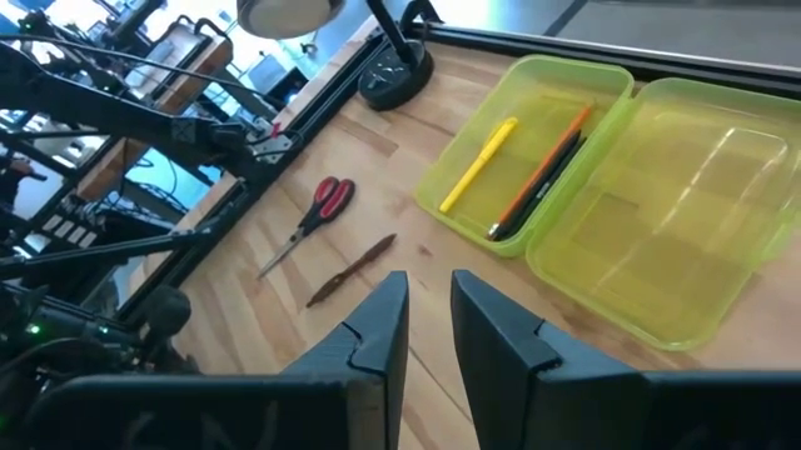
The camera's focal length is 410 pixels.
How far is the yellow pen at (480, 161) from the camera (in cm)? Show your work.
Real size ≈ 13.6 cm
Edges: (442, 211), (514, 118)
Size in the image = sqrt((514 - 442)^2 + (211 - 118)^2) = 118 px
Distance = focal length * real size / size in the image = 410 * 13.6 / 118 = 47.3 cm
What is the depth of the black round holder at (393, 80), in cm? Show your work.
Real size ≈ 11.8 cm
Edges: (364, 97), (428, 54)
Size in the image = sqrt((428 - 364)^2 + (97 - 54)^2) = 77 px
Distance = focal length * real size / size in the image = 410 * 11.8 / 77 = 62.8 cm
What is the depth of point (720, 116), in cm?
34.5
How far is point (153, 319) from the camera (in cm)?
48.0
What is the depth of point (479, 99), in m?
0.534
